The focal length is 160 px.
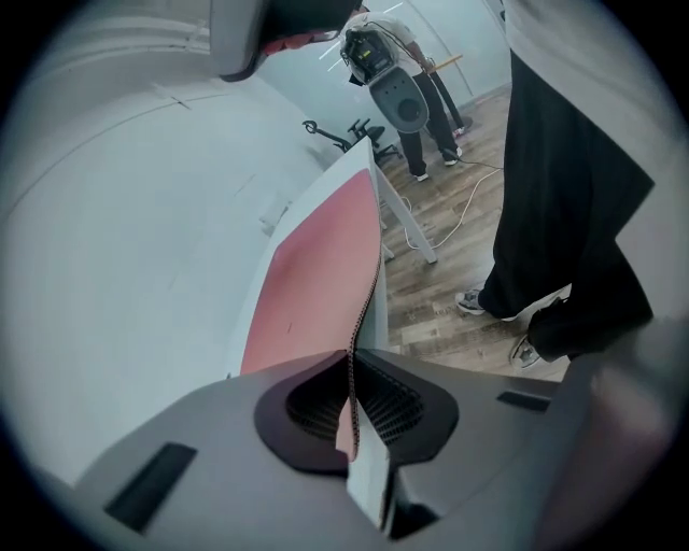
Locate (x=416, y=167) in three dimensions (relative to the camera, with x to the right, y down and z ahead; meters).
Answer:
(0.633, -0.953, 1.236)

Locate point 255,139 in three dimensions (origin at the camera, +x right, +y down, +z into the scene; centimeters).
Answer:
(-86.4, -129.8, 118.2)

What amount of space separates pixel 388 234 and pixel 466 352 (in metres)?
1.042

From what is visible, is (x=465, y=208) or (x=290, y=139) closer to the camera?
(x=465, y=208)

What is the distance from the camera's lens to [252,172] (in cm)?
102.3

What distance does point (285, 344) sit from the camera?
0.701 ft

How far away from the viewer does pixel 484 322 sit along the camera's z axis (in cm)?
58.2

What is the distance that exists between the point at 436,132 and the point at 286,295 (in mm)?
1661

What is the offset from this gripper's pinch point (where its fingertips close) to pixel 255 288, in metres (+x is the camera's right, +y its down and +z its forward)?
(-0.330, 0.002, 0.431)

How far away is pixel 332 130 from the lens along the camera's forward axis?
6.290ft

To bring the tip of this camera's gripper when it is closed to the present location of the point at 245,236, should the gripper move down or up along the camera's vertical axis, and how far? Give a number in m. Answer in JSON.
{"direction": "up", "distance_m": 0.266}

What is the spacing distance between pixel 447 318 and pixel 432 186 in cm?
111.1

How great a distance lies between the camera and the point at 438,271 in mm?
879

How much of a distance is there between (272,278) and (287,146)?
187.7 cm

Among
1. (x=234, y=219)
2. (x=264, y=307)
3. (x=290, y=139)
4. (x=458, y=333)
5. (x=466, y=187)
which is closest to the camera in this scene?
(x=264, y=307)

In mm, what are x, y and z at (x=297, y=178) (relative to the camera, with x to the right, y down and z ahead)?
(-458, -920, 1399)

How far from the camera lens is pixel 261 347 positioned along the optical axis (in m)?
0.276

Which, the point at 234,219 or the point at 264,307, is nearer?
the point at 264,307

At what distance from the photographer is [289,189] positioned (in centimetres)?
124.3

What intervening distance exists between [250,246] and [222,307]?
369mm

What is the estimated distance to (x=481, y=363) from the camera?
1.662 feet

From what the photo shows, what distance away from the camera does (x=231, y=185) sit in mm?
861

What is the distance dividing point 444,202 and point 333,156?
76.92 inches

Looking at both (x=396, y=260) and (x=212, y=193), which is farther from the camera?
(x=396, y=260)

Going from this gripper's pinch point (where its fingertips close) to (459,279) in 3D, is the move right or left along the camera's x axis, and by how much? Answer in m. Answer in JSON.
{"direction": "right", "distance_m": 0.606}

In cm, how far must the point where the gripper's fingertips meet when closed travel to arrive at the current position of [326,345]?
6.2

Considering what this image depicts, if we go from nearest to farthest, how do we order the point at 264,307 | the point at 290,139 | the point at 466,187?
the point at 264,307
the point at 466,187
the point at 290,139
